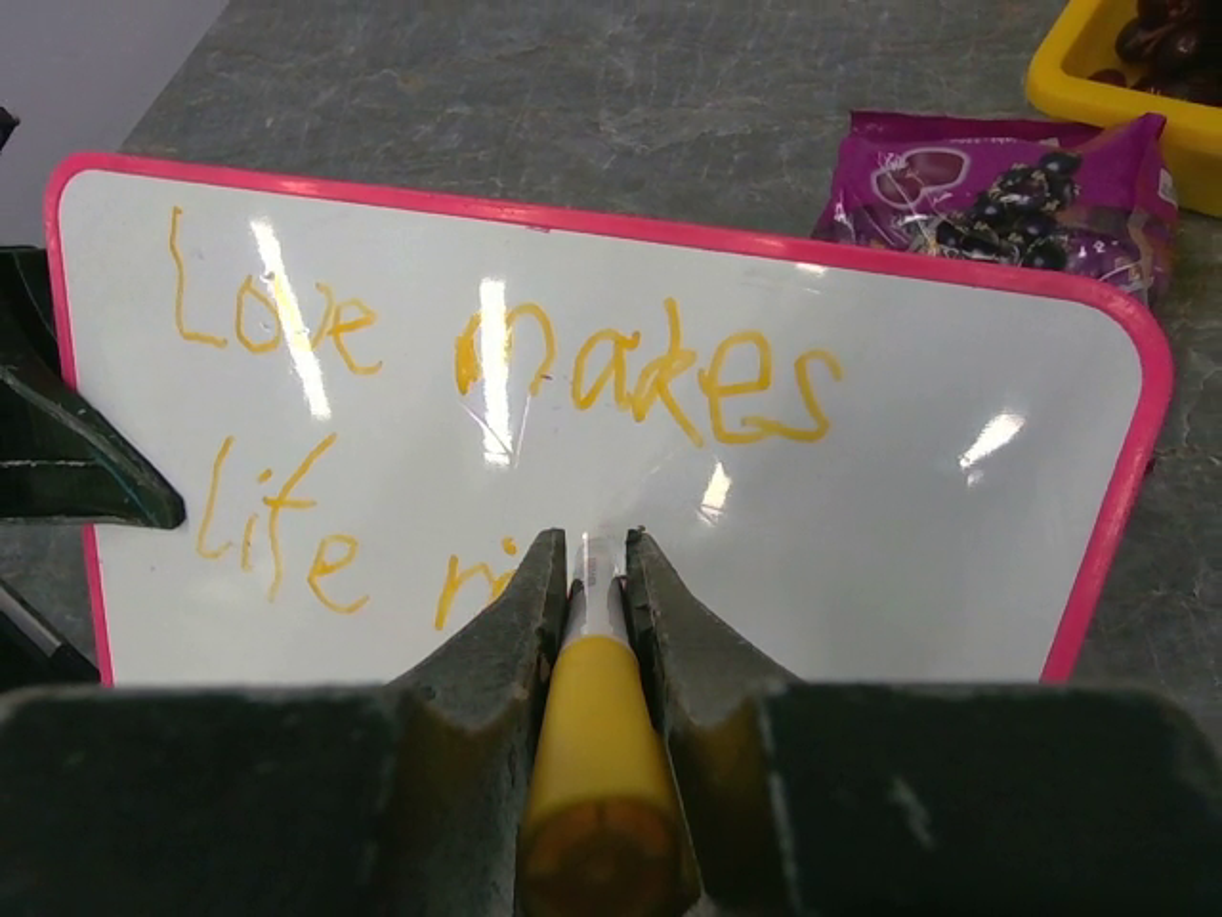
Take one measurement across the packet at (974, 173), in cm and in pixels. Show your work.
Actual size ≈ 13.3 cm
Edges: (840, 147), (1177, 213)
Size in the image = √((1177 − 840)² + (213 − 147)²) = 343 px
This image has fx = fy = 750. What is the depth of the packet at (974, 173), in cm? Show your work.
Distance from the camera = focal length × actual size ÷ size in the image = 750 × 13.3 ÷ 343 = 29.1 cm
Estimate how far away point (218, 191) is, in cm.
24.2
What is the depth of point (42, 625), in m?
0.461
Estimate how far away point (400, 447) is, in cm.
24.5
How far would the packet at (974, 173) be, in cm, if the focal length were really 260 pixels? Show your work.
Distance from the camera = focal length × actual size ÷ size in the image = 260 × 13.3 ÷ 343 = 10.1 cm
